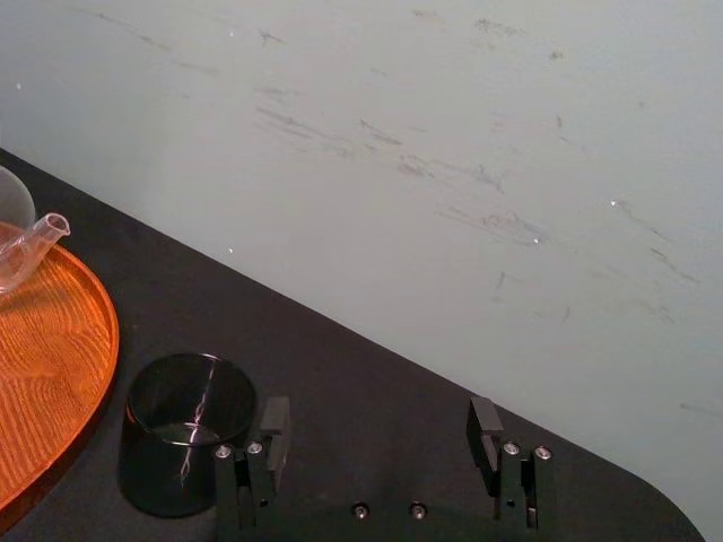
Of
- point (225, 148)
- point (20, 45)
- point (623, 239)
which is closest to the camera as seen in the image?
point (623, 239)

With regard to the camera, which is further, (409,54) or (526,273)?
(526,273)

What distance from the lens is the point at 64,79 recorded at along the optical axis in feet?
1.52

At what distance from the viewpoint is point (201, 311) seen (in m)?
0.39

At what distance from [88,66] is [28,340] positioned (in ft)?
1.01

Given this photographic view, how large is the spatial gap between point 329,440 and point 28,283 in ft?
0.84

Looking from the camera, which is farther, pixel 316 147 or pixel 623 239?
pixel 316 147

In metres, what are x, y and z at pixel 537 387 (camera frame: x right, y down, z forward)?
(0.164, 0.104, 0.419)

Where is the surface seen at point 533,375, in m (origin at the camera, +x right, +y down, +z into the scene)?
(0.159, 0.092, 0.417)

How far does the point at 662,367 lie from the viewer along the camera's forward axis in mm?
384

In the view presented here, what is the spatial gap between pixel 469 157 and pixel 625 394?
0.26 metres

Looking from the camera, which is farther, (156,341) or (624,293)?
(624,293)

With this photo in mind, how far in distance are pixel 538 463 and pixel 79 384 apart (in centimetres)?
26.8

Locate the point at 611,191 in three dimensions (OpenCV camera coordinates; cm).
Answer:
(19.7, -6.9, 35.1)

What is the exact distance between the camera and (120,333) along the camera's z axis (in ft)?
1.08

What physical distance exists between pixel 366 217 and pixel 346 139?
0.07 m

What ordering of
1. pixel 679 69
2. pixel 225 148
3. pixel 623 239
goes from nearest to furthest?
pixel 679 69 → pixel 623 239 → pixel 225 148

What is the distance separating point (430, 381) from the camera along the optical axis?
41.6 cm

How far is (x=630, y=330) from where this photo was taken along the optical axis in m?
0.38

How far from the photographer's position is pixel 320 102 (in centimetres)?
39.2

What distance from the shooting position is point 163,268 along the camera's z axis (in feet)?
1.38

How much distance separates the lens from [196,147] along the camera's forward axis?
44.2 centimetres

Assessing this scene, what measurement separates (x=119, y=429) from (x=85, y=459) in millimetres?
24
